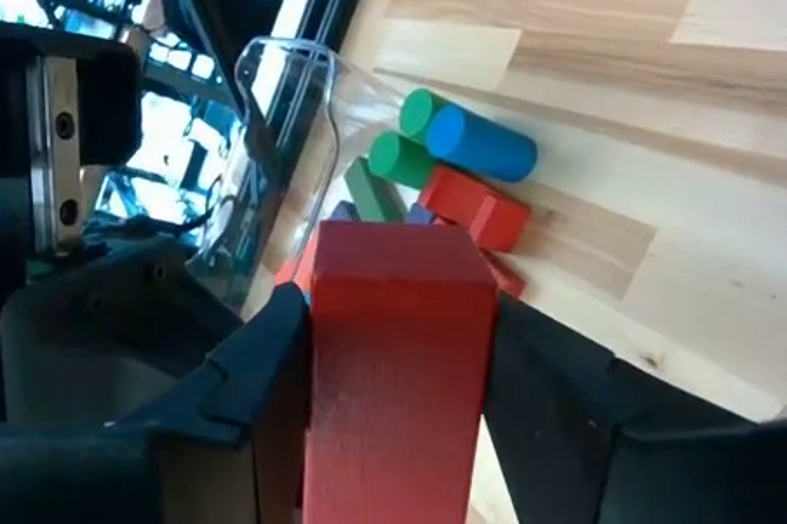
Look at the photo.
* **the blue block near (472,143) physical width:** 1.1in
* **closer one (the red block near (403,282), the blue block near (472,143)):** the red block
